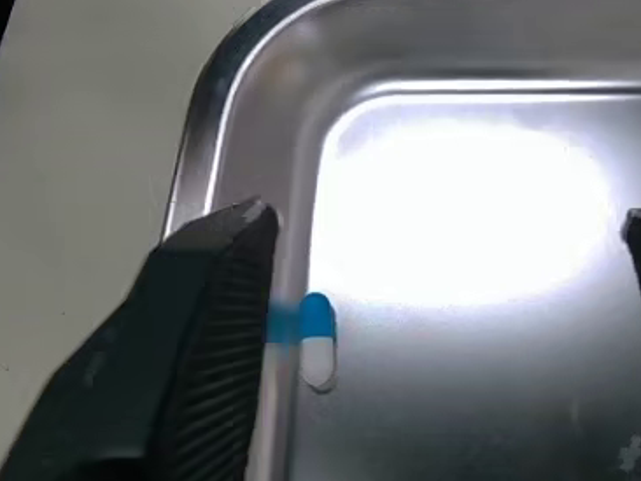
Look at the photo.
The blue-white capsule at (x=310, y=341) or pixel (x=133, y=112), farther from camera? Pixel (x=133, y=112).
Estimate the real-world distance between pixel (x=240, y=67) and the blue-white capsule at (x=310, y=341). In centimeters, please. Approx. 6.9 cm.
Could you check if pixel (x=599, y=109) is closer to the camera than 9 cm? No.
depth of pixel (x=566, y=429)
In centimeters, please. Approx. 14.6 cm.
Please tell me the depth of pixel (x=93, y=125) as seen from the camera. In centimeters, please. Approx. 20.8 cm.
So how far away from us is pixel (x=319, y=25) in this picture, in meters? Approx. 0.169 m.
